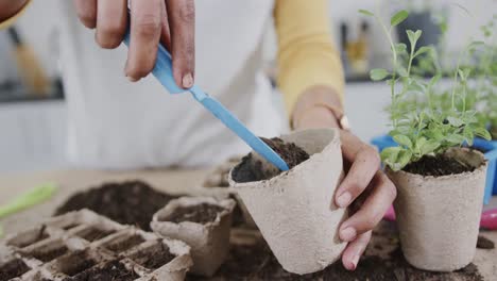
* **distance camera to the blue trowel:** 41.6cm
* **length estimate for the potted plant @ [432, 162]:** 18.7cm
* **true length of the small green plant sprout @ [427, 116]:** 10.3cm
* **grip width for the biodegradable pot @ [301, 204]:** 7.2cm
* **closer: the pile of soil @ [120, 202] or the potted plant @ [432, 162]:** The potted plant
